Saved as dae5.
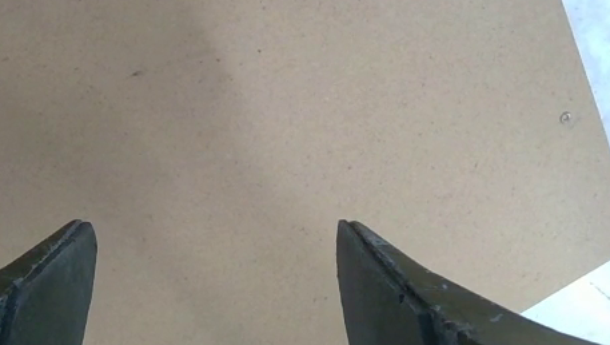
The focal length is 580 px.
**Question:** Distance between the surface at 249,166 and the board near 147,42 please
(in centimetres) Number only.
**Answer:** 6.3

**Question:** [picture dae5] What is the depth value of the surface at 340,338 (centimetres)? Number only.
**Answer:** 27.9

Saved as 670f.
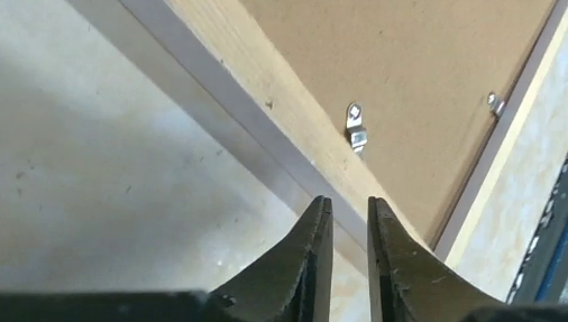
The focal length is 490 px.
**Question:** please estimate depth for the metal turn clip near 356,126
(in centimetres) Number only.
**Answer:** 17.7

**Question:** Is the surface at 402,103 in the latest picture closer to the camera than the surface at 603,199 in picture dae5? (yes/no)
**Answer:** yes

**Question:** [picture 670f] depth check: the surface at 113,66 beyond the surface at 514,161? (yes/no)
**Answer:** no

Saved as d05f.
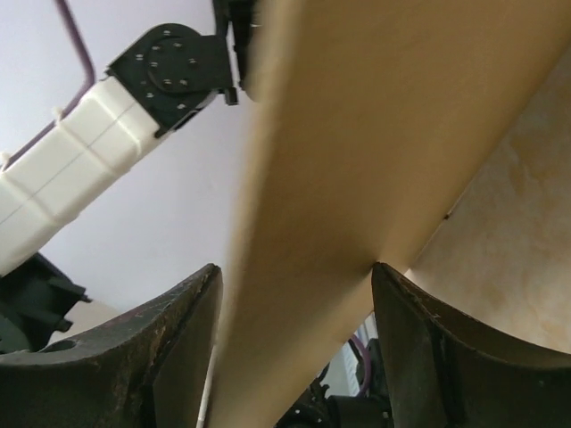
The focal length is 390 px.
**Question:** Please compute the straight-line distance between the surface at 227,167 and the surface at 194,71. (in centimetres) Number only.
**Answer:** 29.7

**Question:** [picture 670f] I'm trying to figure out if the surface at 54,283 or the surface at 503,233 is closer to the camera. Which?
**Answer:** surface at 54,283

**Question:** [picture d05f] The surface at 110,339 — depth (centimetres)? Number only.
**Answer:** 7.8

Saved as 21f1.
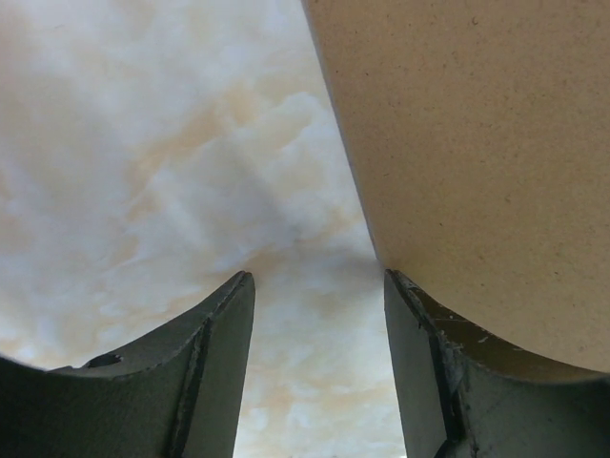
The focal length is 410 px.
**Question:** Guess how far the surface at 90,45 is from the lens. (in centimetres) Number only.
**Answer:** 12.3

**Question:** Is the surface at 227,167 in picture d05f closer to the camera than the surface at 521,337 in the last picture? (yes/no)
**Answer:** no

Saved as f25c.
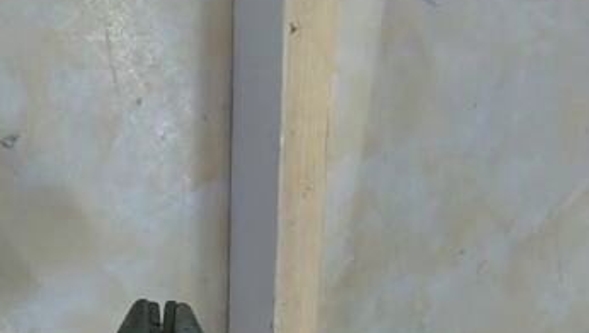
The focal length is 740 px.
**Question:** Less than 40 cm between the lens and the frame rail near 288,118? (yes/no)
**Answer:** yes

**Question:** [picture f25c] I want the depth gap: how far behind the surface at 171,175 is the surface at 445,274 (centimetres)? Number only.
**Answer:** 7.2

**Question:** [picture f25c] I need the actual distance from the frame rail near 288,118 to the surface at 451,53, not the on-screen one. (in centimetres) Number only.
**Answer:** 7.9

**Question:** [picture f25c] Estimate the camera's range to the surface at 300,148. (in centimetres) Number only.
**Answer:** 18.2

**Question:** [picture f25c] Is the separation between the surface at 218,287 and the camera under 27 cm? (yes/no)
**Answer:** yes

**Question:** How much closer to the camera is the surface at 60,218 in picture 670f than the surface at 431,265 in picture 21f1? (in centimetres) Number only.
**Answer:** 2.2

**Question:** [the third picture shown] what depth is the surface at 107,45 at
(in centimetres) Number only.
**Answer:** 47.2

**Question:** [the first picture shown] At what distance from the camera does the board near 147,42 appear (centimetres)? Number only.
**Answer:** 19.9

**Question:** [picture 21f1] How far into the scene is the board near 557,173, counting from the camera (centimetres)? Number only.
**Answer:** 13.6

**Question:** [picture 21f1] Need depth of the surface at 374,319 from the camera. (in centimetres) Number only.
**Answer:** 15.9

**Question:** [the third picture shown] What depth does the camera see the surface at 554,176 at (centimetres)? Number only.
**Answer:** 24.1

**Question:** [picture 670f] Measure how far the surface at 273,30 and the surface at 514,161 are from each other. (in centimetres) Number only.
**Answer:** 23.2

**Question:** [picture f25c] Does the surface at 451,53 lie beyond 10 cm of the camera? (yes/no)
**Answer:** yes

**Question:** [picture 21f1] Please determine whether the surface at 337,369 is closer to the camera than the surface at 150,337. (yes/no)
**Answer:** no

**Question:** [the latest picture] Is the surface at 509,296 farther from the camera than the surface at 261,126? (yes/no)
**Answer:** yes

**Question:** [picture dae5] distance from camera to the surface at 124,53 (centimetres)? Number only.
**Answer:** 19.9

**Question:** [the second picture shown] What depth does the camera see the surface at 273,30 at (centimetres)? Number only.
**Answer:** 14.4

